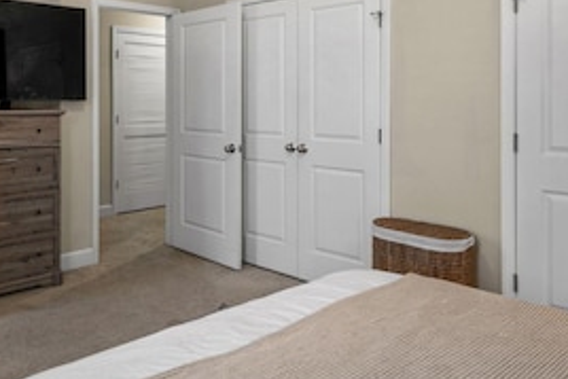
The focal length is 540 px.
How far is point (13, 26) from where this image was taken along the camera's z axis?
3201mm

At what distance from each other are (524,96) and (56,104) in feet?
9.53

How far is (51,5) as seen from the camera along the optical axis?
3.43 m

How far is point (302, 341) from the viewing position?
149 centimetres

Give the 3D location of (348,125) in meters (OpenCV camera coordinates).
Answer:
(0.37, -0.43, 3.69)

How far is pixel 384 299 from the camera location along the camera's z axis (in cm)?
187

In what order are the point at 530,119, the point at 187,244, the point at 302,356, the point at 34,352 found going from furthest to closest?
the point at 187,244 > the point at 530,119 > the point at 34,352 > the point at 302,356

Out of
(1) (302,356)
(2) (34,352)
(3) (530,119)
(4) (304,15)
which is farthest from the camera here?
(4) (304,15)

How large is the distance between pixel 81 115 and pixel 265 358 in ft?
9.70

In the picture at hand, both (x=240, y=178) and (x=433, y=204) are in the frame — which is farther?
(x=240, y=178)

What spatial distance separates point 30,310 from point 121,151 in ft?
9.77

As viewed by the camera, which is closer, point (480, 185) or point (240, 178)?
point (480, 185)

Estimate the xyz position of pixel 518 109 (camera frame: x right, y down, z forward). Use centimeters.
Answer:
(111, -44, 313)

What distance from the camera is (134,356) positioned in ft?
4.36

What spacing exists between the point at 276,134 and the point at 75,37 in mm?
1630

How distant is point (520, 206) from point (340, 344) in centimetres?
200

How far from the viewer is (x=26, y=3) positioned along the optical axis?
327 cm

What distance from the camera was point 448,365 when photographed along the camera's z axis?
1458mm

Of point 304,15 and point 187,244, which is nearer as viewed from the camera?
point 304,15

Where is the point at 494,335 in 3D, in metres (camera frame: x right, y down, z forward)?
(0.50, 0.36, 1.66)

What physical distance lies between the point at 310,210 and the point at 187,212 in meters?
1.08

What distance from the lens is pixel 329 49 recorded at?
366cm

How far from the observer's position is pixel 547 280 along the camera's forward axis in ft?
10.5
